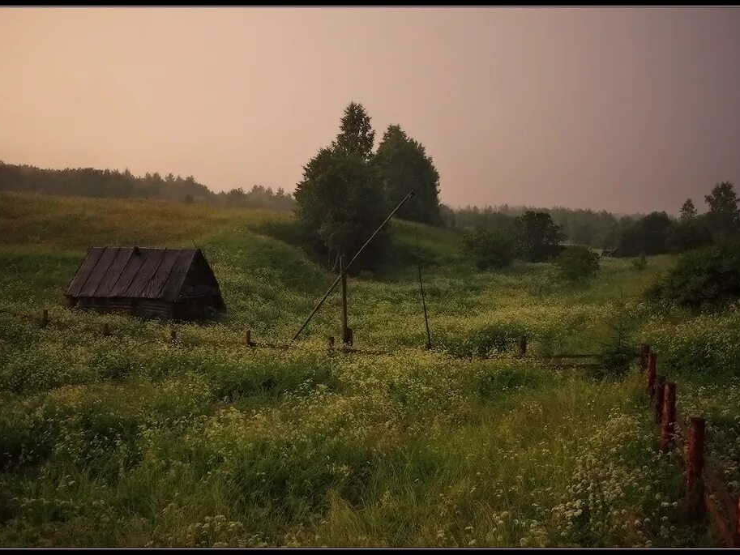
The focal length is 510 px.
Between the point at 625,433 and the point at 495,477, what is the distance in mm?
2125

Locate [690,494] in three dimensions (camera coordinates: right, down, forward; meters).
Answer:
(3.83, 2.60, 6.15)

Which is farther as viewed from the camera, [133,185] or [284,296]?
[133,185]

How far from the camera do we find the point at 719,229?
114ft

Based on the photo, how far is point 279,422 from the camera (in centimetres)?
1064

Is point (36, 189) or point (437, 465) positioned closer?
point (437, 465)

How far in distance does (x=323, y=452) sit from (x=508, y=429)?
11.5ft

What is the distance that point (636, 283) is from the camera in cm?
2788

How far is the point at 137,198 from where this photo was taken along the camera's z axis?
41.6 meters

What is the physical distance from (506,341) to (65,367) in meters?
15.1

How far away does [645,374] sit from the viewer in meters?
11.7

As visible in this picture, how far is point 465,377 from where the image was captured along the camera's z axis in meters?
13.6

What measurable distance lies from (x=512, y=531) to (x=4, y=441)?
9.48m

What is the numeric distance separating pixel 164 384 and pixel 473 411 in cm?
782

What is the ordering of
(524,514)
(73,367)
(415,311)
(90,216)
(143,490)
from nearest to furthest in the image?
(524,514)
(143,490)
(73,367)
(415,311)
(90,216)

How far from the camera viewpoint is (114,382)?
45.6 ft

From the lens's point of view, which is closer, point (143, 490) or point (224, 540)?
point (224, 540)

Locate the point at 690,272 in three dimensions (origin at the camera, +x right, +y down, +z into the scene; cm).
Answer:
(1241, -19, 1988)

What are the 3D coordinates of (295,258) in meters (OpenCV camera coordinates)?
(-5.60, -1.40, 38.66)

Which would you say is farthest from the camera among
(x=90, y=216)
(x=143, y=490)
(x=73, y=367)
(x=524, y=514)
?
(x=90, y=216)

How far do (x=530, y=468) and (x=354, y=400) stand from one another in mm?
4803

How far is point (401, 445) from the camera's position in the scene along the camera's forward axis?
967cm

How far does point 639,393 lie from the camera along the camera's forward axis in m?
10.5
